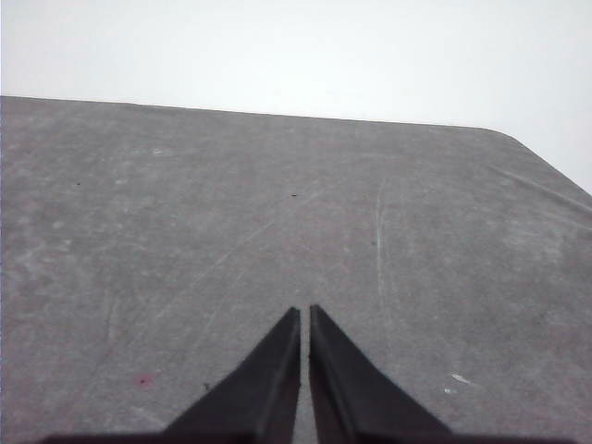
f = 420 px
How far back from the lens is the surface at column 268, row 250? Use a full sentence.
The distance between the camera and the surface at column 268, row 250 comes out to 0.367 m.

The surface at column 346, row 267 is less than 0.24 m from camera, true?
no

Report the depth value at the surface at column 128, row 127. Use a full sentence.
The surface at column 128, row 127 is at a depth of 0.596 m.

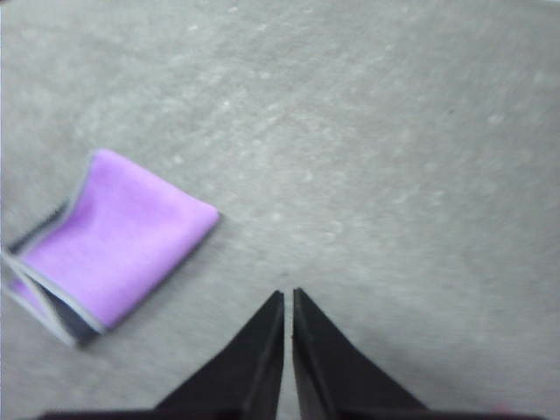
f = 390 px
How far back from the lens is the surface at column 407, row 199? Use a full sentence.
The distance between the camera and the surface at column 407, row 199 comes out to 0.329 m.

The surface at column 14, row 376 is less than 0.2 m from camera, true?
no

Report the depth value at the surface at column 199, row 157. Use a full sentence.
The surface at column 199, row 157 is at a depth of 0.385 m.

